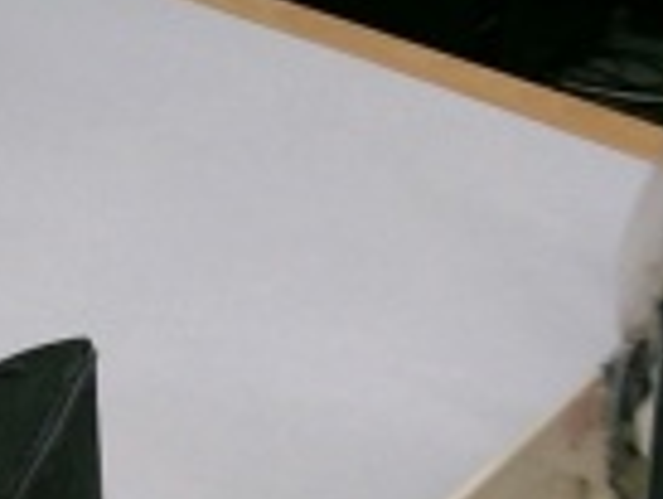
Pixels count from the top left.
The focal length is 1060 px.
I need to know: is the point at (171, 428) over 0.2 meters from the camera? yes
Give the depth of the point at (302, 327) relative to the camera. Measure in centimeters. Depth: 40.6 centimeters.
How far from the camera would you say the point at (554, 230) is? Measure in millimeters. Its depth is about 467 millimeters.
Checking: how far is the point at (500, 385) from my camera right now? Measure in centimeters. I'd estimate 38.1 centimeters.
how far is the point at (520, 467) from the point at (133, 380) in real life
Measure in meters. Approximately 0.154 meters.
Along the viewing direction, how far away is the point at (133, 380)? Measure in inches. 14.8 inches, roughly.
